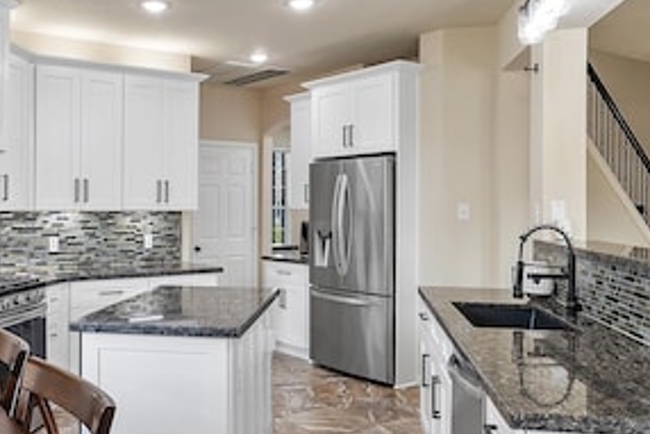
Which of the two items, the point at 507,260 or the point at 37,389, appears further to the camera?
the point at 507,260

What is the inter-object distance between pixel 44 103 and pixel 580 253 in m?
3.53

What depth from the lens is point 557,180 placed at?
366cm

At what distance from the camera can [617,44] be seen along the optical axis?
633cm

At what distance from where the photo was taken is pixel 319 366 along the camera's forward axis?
18.7ft

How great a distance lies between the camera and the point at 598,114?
6.53 m

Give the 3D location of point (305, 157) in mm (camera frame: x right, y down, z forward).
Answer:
(-211, -535, 6008)

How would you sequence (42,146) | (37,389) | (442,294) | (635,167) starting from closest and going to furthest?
(37,389), (442,294), (42,146), (635,167)

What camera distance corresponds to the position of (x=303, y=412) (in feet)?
14.7

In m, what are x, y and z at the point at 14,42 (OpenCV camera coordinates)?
(-2.27, -1.28, 4.50)

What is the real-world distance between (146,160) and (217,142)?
180 cm

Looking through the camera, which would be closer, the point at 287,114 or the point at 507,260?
the point at 507,260

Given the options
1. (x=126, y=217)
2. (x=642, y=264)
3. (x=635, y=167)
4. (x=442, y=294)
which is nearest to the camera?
(x=642, y=264)

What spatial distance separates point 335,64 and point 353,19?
60.6 inches

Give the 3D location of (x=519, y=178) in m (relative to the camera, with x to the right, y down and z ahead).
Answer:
(1.33, -0.29, 5.12)

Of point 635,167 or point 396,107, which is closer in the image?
point 396,107

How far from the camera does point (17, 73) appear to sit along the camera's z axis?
13.8 feet

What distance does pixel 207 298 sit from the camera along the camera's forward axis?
322 centimetres

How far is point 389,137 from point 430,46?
0.75m

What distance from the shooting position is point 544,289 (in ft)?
11.9

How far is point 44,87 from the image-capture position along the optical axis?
178 inches

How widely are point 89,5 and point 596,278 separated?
10.7 feet

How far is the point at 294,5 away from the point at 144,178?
1838 millimetres
